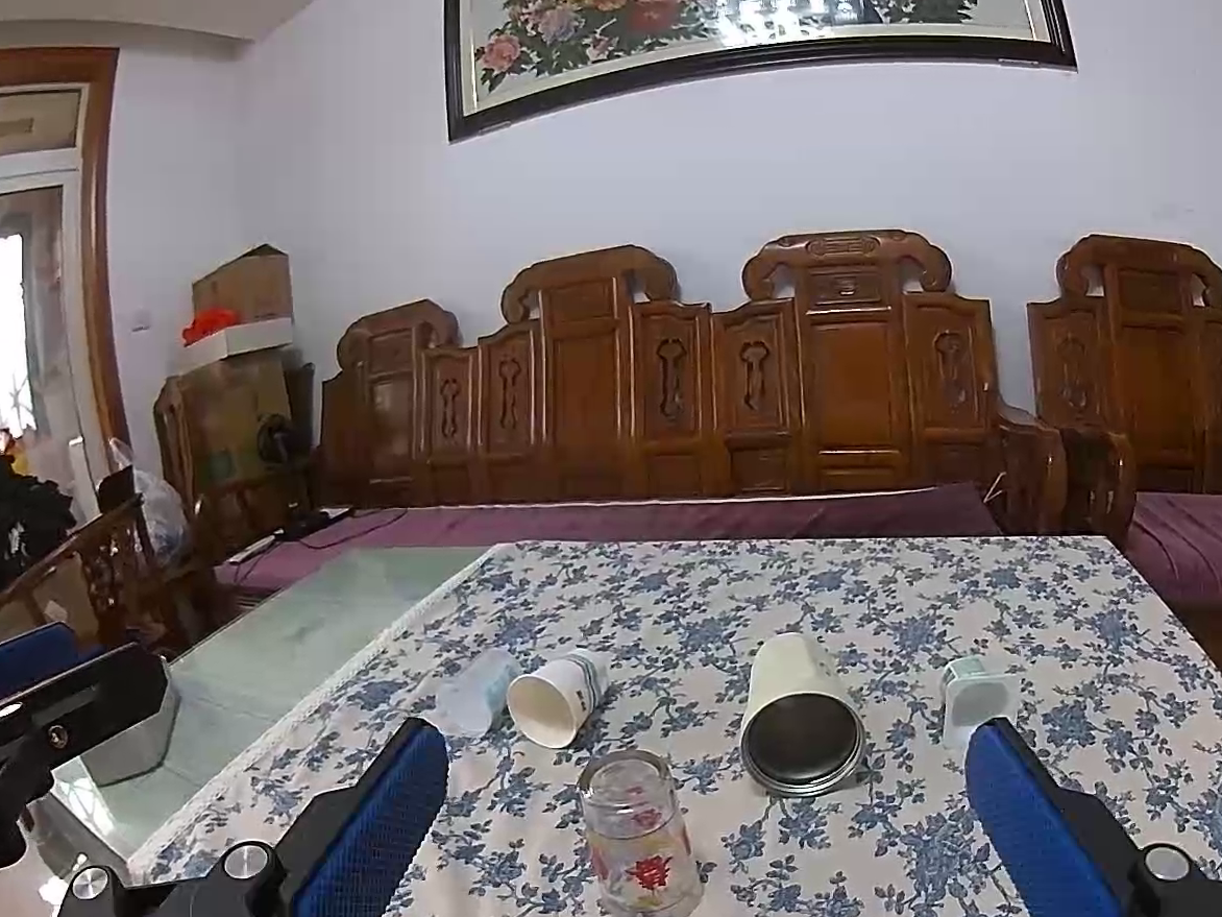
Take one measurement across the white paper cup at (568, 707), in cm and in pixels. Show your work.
True size ≈ 6.6 cm
Opposite edges: (546, 663), (581, 733)
Apparent size = √((581 − 546)² + (733 − 663)²) = 78 px
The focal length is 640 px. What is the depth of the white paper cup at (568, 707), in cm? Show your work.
Depth = focal length × true size / apparent size = 640 × 6.6 / 78 = 54.2 cm
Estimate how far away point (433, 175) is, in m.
1.637
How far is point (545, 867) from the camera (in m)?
0.401
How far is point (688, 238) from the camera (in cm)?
154.8
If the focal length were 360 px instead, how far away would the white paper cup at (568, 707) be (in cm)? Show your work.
Depth = focal length × true size / apparent size = 360 × 6.6 / 78 = 30.5 cm
